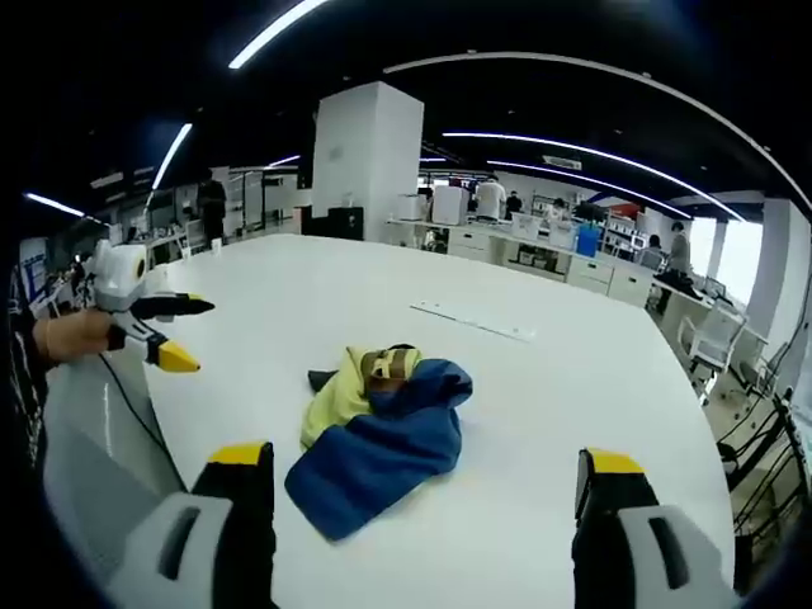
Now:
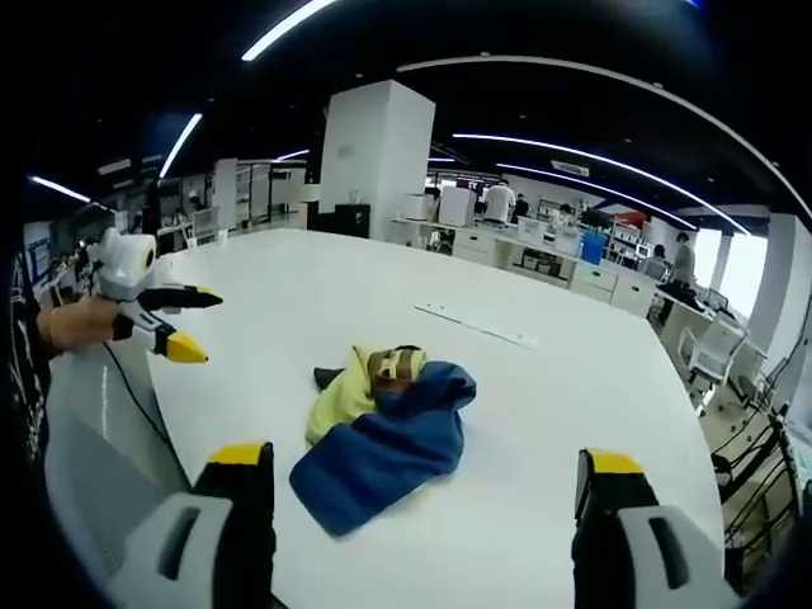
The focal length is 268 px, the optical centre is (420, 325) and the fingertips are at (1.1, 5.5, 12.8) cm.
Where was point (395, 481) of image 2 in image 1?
[391, 481]
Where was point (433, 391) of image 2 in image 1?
[427, 389]
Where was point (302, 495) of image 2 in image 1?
[297, 499]
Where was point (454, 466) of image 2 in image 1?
[453, 465]
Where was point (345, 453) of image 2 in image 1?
[340, 455]
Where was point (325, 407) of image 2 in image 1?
[319, 410]
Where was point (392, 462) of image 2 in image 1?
[388, 462]
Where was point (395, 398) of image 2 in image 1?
[389, 398]
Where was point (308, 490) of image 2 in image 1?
[304, 493]
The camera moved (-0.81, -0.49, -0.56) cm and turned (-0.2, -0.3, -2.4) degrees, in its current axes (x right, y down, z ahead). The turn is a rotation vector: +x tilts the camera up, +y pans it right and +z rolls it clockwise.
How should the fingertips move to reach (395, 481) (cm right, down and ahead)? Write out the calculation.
Same point in image 1: (391, 481)
Lens distortion: too large to triangulate
Estimated depth ≈ 21.7 cm
Right of the camera ≈ -2.4 cm
Down from the camera ≈ 14.5 cm
Offset = (right, down, depth) - fingertips = (-2.4, 14.5, 21.7) - (1.1, 5.5, 12.8) = (-3.5, 9.0, 8.9) cm
Is that point where the fingertips would close? no
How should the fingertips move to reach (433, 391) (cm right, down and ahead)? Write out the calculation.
Same point in image 1: (427, 389)
Lens distortion: small
With the camera's turn undone = (427, 389) rotated by (0.2, 0.3, 2.4) degrees = (426, 388)
Parallax in x = 426 - 433 = -7 px, too small to triangulate
Estimated depth ≈ 28.7 cm
Right of the camera = (x - centre x) * depth / focal length = (433 - 420) * 28.7 / 268 = 1.4 cm
Down from the camera = (y - centre y) * depth / focal length = (391 - 325) * 28.7 / 268 = 7.1 cm
Offset = (right, down, depth) - fingertips = (1.4, 7.1, 28.7) - (1.1, 5.5, 12.8) = (0.3, 1.6, 15.9) cm
Is that point where the fingertips would close? no
